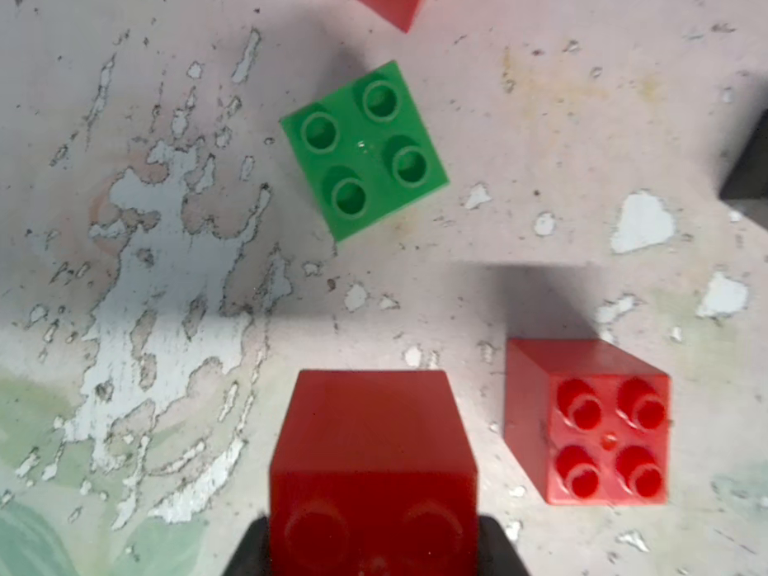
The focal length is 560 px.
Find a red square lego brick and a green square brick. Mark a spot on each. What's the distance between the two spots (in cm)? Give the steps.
Red square lego brick: at (371, 485), depth: about 8.3 cm
Green square brick: at (365, 148), depth: about 13.5 cm
Offset across the image: about 5.2 cm
Depth offset = 13.5 - 8.3 = 5.2 cm
Total distance = sqrt(offset across the image^2 + depth offset^2) = sqrt(5.2^2 + 5.2^2) = 7.4 cm
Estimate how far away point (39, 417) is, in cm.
17.1
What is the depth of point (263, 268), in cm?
17.3
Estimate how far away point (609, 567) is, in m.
0.18
